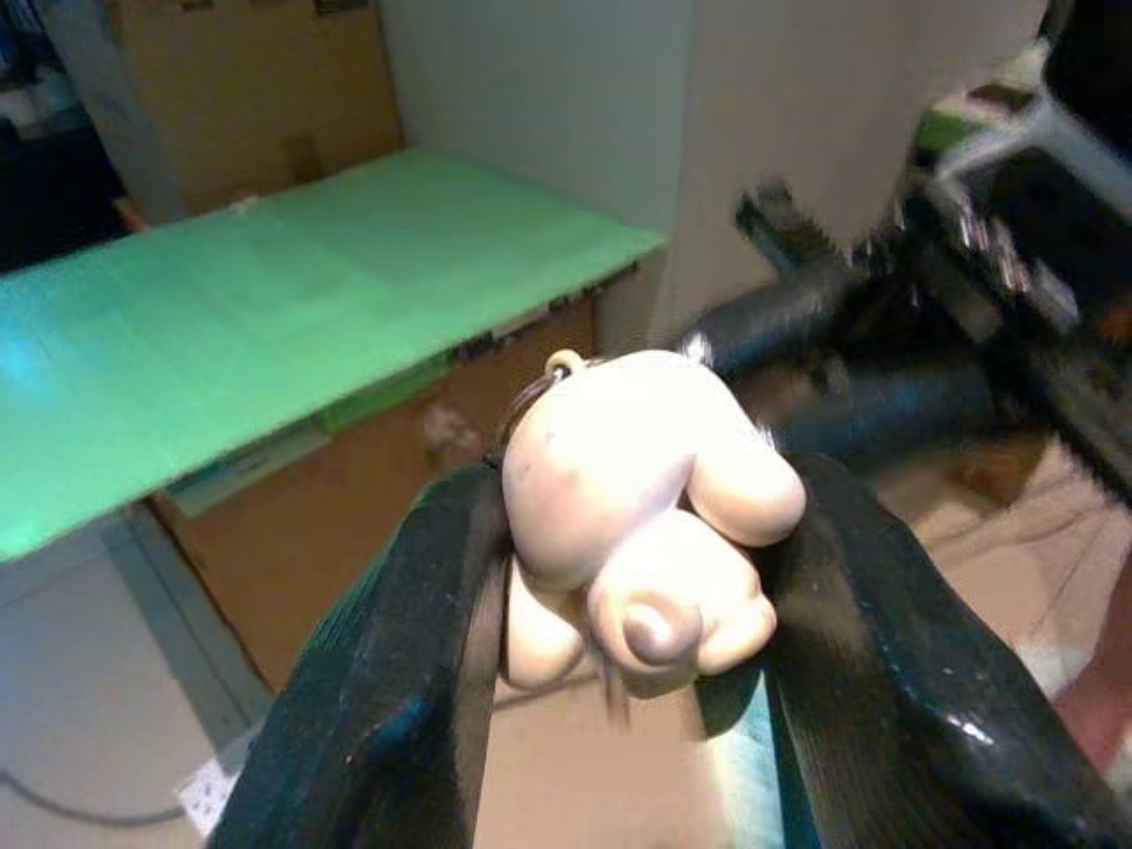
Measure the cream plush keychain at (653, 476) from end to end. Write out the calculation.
True size: about 4.0 cm
Edges: (651, 351), (657, 694)
Size in pixels = sqrt((657 - 651)^2 + (694 - 351)^2) = 343 px
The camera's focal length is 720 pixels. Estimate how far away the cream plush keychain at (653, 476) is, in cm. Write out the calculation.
Distance from the camera = focal length * true size / size in pixels = 720 * 4.0 / 343 = 8.4 cm
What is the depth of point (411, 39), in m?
0.907
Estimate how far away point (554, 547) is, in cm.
8.3
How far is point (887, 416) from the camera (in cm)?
11.9
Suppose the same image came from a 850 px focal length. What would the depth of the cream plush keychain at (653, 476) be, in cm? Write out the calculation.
Distance from the camera = focal length * true size / size in pixels = 850 * 4.0 / 343 = 9.9 cm
